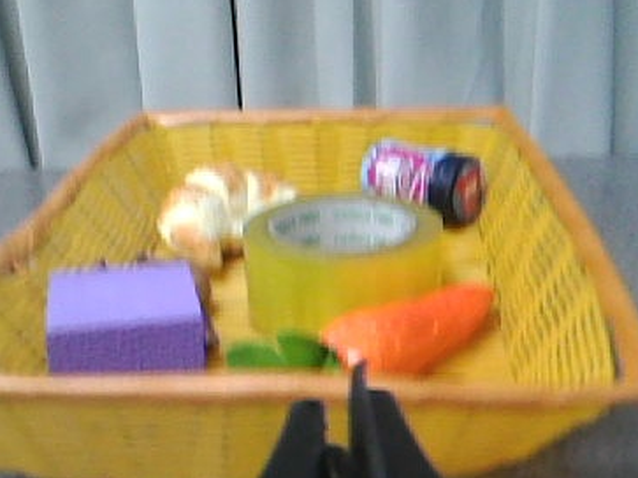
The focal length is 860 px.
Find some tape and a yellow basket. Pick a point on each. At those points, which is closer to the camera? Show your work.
Tape: at (324, 255), depth ≈ 43.3 cm
Yellow basket: at (566, 352), depth ≈ 36.2 cm
Depths: 36.2 < 43.3
Answer: yellow basket
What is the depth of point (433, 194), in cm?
57.9
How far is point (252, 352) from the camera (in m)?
0.361
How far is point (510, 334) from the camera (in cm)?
44.0
